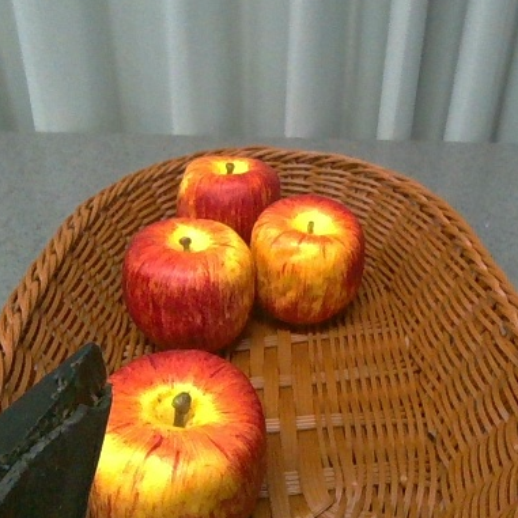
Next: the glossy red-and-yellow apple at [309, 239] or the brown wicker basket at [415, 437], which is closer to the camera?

brown wicker basket

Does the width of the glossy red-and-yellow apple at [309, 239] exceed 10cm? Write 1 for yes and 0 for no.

0

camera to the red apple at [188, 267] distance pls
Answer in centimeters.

27

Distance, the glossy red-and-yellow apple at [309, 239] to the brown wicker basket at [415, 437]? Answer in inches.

4

